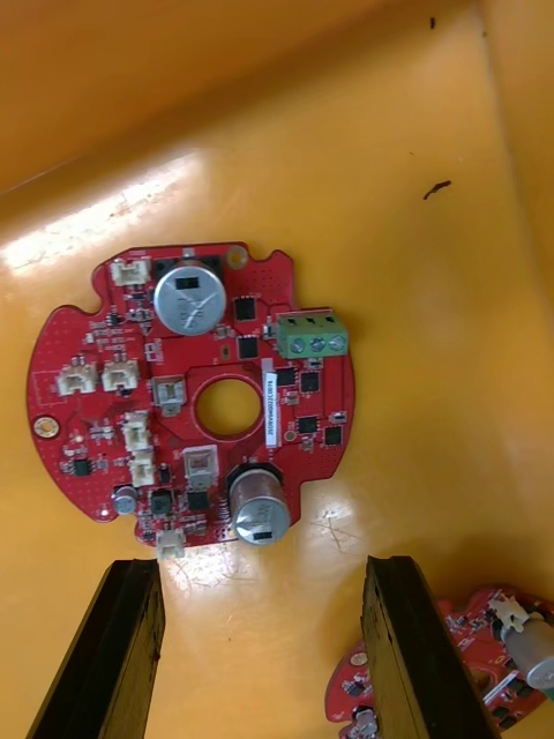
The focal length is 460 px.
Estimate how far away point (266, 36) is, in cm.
10.2
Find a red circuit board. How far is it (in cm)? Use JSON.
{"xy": [89, 434], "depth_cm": 12.5}
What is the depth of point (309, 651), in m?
0.166
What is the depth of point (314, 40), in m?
0.105
